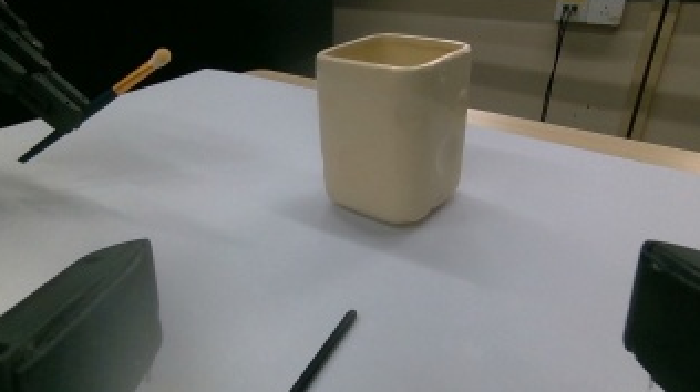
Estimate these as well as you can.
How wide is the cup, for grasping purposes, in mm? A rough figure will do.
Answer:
About 97mm.
